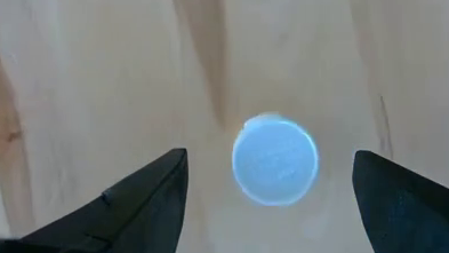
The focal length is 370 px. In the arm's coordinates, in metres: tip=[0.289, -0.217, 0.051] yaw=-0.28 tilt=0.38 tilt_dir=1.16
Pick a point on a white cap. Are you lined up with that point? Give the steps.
White cap: at (274, 160)
Going straight down, the gripper lands at: (277, 167)
Error right in the image ≈ -0.001 m
Error up in the image ≈ 0.002 m
Image right, in the arm's axes = (cos(yaw), sin(yaw)) = (cos(-0.28), sin(-0.28)) = (0.961, -0.276)
Image up, in the arm's axes = (-sin(yaw), cos(yaw)) = (0.276, 0.961)
Move = error right × image right + error up × image up = -0.001 × (0.961, -0.276) + 0.002 × (0.276, 0.961) = (0.000, 0.002) m
Goal = tip + move = (0.289, -0.217) + (0.000, 0.002) = (0.289, -0.215) m
Length of the move = √(0.000² + 0.002²) = 0.002 m
Lined up (within 0.02 m)? 0.002 < 0.02, so yes
